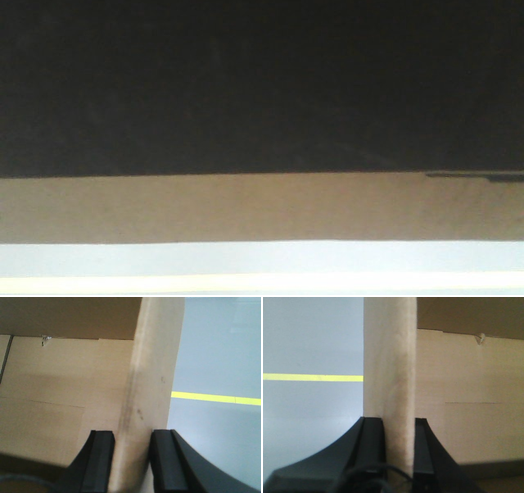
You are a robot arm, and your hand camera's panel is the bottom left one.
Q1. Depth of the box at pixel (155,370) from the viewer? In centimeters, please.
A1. 11.3

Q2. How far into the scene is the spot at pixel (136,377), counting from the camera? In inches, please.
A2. 3.4

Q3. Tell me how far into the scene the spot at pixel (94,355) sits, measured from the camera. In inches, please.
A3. 14.3

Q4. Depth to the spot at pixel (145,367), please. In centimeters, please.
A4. 9.1

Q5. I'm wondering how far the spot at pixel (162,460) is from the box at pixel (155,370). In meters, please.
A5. 0.049

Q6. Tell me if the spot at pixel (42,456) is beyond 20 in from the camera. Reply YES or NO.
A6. NO

